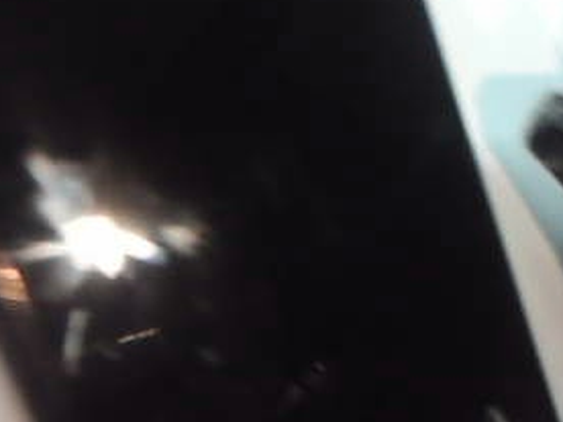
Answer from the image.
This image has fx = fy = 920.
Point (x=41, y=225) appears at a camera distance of 11.1 cm.
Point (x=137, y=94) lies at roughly 11.8 cm from the camera.
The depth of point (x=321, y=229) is 14.1 cm.
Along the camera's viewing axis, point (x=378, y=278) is 15.1 cm out.
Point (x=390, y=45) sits 14.9 cm from the camera.
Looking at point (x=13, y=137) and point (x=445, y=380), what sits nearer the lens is point (x=13, y=137).
